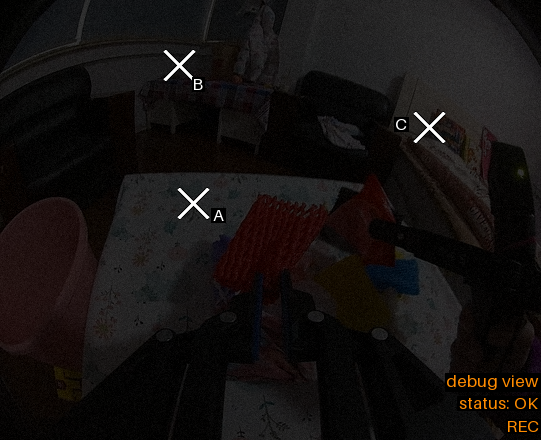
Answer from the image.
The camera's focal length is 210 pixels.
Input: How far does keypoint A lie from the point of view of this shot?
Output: 0.28 meters.
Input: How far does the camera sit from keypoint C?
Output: 1.35 meters.
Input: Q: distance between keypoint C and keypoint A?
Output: 2.07 meters.
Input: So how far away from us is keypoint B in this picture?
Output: 1.36 meters.
